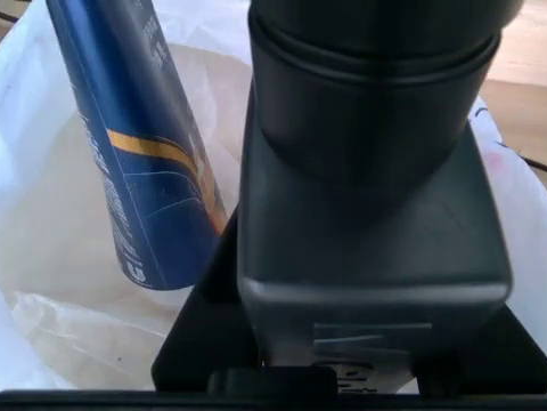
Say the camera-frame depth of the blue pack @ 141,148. Around 4.3 inches
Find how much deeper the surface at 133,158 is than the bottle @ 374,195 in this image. Around 2.0 inches
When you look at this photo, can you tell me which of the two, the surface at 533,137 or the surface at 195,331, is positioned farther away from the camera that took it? The surface at 533,137
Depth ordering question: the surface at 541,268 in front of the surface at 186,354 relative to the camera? No
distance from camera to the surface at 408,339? Around 2.5 inches
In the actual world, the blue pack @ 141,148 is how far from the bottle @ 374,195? Around 3.0 inches
